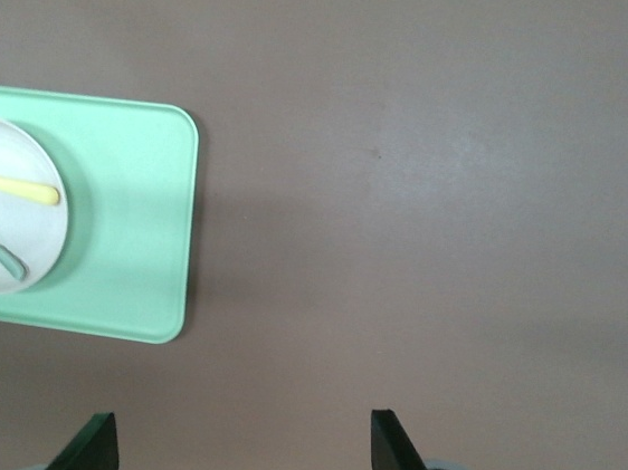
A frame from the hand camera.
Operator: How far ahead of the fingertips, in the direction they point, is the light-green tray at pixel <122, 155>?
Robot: 32.9 centimeters.
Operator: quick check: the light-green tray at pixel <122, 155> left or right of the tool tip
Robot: Left.
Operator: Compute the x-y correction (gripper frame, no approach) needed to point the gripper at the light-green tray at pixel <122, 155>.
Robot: Left: 15.2 centimeters, up: 13.8 centimeters.
